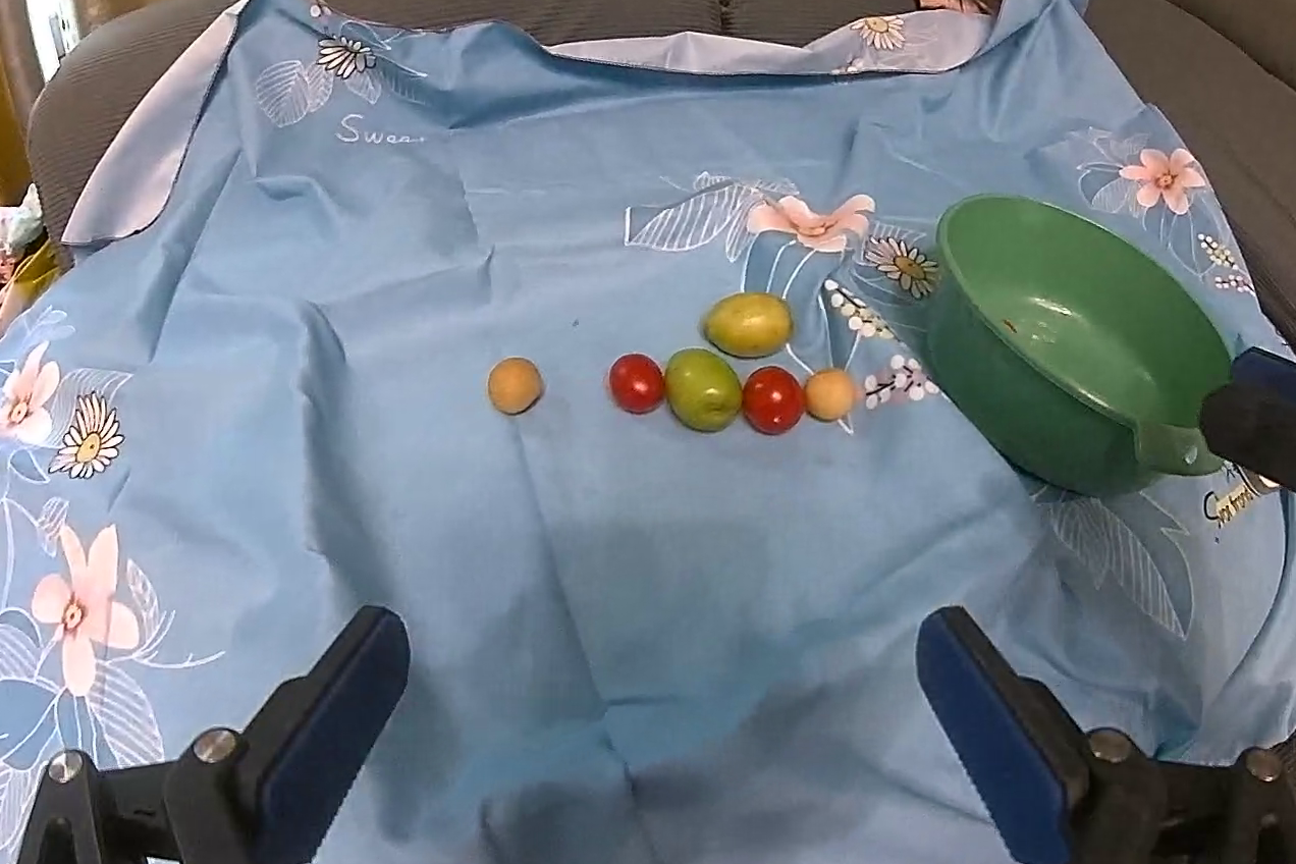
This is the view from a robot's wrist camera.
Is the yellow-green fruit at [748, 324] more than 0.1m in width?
No
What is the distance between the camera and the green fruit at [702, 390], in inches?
11.1in, roughly.
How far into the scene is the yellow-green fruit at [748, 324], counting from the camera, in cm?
Close to 31.3cm.
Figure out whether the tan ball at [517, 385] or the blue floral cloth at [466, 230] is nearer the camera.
The tan ball is closest.
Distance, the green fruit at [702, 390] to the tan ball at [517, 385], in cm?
Roughly 8.6cm in a straight line.
